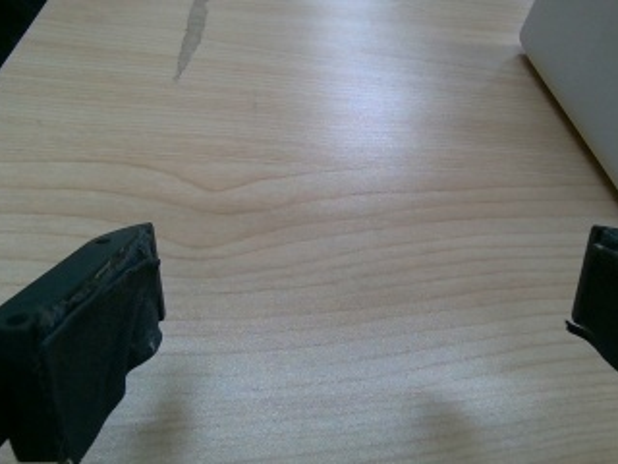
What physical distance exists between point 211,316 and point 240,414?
0.093 ft

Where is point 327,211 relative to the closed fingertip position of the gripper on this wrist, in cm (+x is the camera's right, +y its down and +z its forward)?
(-0.8, -0.9, 3.8)

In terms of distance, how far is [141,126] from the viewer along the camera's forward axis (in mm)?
165

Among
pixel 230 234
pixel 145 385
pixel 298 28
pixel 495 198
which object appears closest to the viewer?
pixel 145 385

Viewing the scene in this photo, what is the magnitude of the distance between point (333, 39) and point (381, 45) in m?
0.027

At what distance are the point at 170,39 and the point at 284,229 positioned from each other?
127 millimetres

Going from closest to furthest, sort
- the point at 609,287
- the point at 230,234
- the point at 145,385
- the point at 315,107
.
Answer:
1. the point at 609,287
2. the point at 145,385
3. the point at 230,234
4. the point at 315,107

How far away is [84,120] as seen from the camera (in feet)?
0.535

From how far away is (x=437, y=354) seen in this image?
11.9 centimetres

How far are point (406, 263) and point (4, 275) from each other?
0.390ft

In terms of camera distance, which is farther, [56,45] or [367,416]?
[56,45]

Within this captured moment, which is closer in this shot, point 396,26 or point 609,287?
point 609,287

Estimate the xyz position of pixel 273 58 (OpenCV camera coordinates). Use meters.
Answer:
(-0.017, -0.085, 0.207)

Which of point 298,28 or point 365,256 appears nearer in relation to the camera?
point 365,256

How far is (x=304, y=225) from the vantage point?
0.143 m

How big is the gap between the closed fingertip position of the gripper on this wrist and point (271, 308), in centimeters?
3.4

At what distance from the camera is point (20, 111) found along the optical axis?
0.162 metres

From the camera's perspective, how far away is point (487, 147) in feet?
0.600

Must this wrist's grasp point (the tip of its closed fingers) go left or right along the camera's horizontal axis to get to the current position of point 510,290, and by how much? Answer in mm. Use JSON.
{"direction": "right", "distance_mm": 53}

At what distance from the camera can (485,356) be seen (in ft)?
0.396

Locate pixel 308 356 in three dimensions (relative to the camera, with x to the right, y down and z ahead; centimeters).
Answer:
(0.0, 3.4, 11.5)

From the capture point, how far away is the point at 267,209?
0.146m

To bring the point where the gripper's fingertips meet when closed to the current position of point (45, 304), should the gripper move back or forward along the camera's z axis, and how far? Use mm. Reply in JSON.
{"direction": "back", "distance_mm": 54}

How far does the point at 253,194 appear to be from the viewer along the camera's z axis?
14.9 centimetres

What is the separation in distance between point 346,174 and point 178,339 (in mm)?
85

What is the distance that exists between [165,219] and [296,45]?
128 millimetres

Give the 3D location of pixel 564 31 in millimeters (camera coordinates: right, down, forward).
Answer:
(125, -97, 198)
